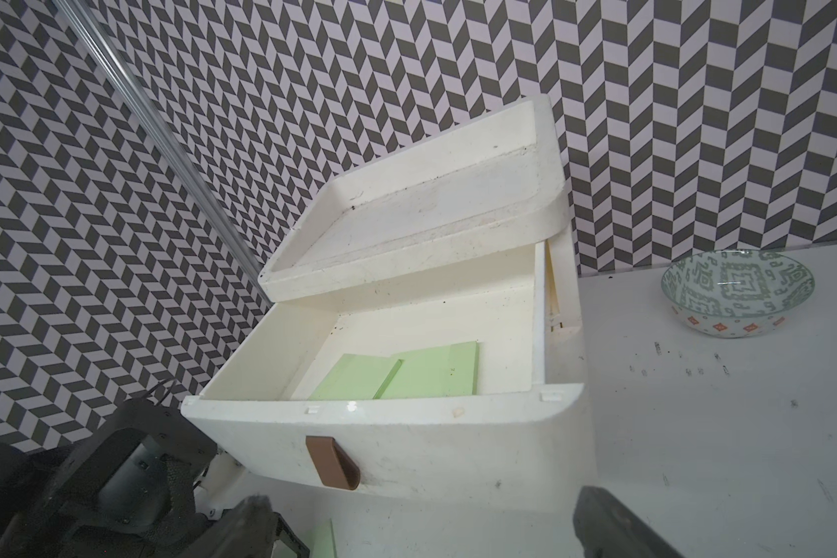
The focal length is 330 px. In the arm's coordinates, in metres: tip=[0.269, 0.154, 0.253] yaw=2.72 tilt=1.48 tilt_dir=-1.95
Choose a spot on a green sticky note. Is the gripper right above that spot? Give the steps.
Green sticky note: at (359, 376)
Going straight down, the gripper lands: below the image
Gap right in the image ≈ -0.073 m
Gap up in the image ≈ 0.160 m
Image right, in the arm's axes = (cos(yaw), sin(yaw)) = (cos(2.72), sin(2.72)) = (-0.912, 0.409)
Image up, in the arm's axes = (-sin(yaw), cos(yaw)) = (-0.409, -0.912)
Move = gap right * image right + gap up * image up = -0.073 * (-0.912, 0.409) + 0.160 * (-0.409, -0.912) = (0.001, -0.176) m
New position = tip + move = (0.269, 0.154) + (0.001, -0.176) = (0.270, -0.022) m
Distance to move = sqrt(0.001^2 + (-0.176)^2) = 0.176 m
Lined up (within 0.02 m)? 0.176 >= 0.02, so no
